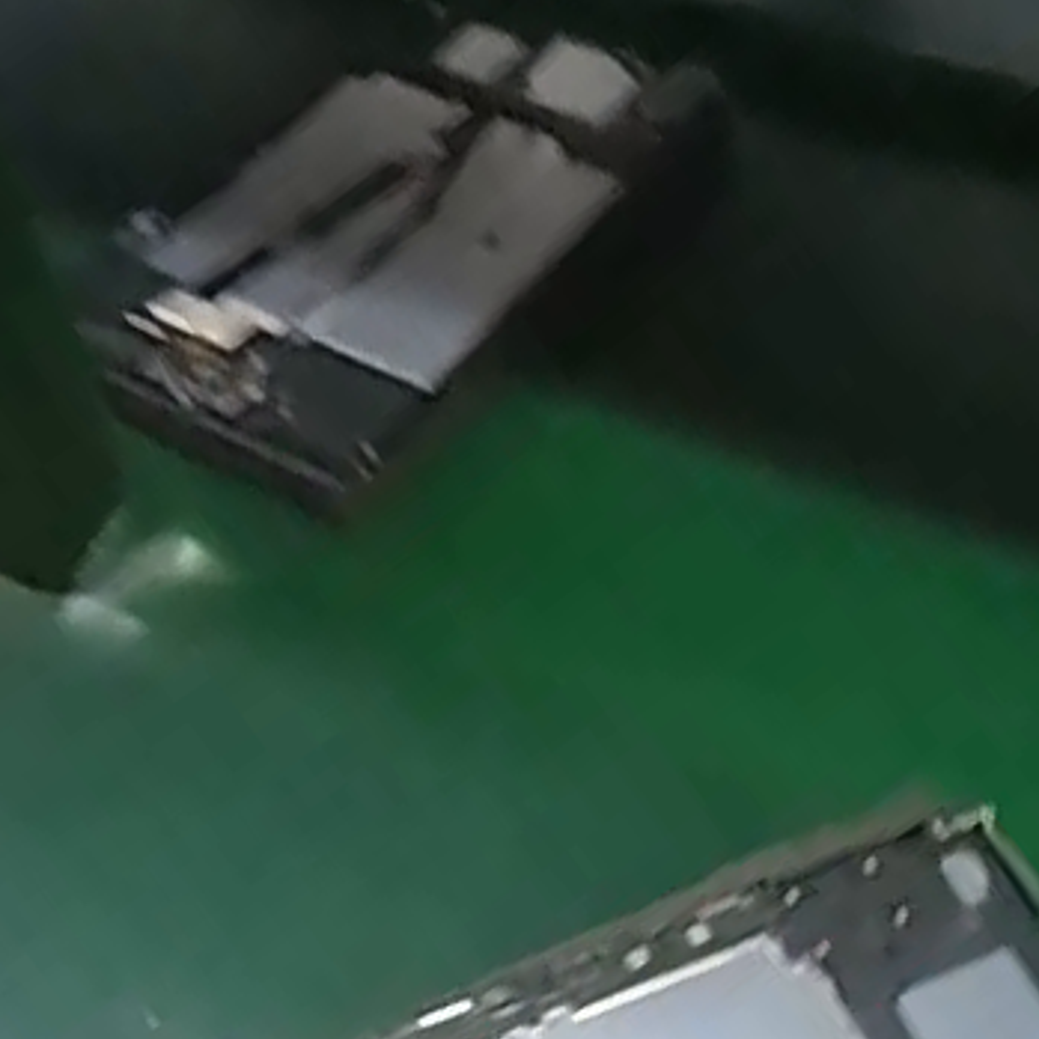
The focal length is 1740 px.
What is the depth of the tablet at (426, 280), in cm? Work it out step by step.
Edges: (164, 440), (595, 46)
Physical span ≈ 21.2 cm
Apparent span = √((595 − 164)² + (440 − 46)²) = 584 px
Distance = focal length × physical span ÷ apparent span = 1740 × 21.2 ÷ 584 = 63.2 cm
